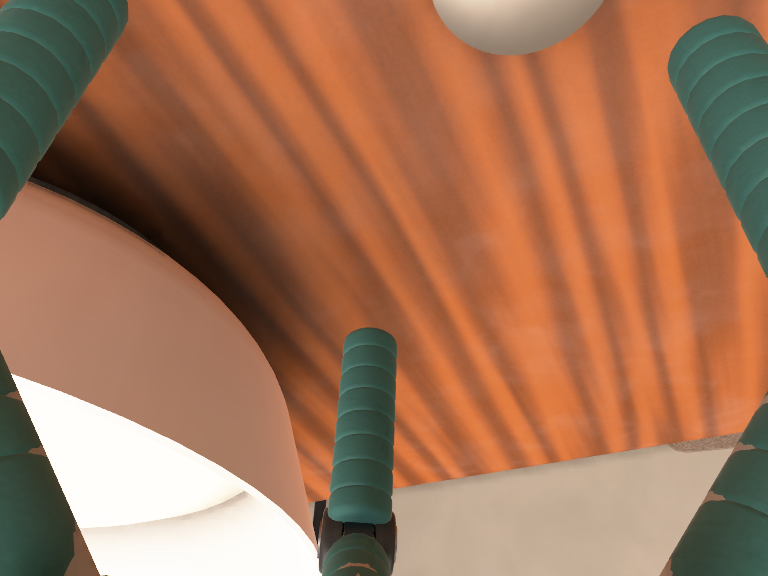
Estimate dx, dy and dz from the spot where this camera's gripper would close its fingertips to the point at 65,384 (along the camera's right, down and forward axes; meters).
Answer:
(-0.103, 0.055, 0.082)

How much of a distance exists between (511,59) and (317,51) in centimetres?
8.2

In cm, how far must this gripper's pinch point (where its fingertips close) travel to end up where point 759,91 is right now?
6.4

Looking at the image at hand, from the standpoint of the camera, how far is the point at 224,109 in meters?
0.30

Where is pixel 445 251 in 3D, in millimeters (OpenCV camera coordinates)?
(35, -21, 369)

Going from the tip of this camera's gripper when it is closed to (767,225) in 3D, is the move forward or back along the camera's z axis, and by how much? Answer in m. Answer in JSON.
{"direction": "back", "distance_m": 0.049}

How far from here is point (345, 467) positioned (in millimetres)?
143

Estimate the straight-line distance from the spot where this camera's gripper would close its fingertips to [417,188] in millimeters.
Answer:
209

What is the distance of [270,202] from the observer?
0.34m

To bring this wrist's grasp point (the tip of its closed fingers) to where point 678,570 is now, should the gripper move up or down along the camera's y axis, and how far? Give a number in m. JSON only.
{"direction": "down", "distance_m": 0.050}

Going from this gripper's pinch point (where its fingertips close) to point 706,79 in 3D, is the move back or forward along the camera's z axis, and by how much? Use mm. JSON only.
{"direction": "back", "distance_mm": 33}

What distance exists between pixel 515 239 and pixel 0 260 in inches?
9.64

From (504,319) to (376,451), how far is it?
28.1cm

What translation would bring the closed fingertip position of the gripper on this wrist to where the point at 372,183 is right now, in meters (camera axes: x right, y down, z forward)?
(-0.007, -0.029, 0.205)

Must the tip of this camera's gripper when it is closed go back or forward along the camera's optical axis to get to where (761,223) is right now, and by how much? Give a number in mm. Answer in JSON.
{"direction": "back", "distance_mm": 48}

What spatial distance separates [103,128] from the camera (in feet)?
1.02

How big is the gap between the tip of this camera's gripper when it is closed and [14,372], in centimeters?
14.4

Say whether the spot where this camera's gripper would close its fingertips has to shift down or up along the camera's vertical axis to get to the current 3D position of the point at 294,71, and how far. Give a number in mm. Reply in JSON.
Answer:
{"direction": "up", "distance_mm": 70}

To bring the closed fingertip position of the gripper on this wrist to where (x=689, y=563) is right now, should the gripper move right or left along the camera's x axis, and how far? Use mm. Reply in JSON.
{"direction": "right", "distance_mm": 27}

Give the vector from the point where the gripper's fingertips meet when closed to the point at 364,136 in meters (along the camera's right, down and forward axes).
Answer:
(-0.010, -0.048, 0.183)
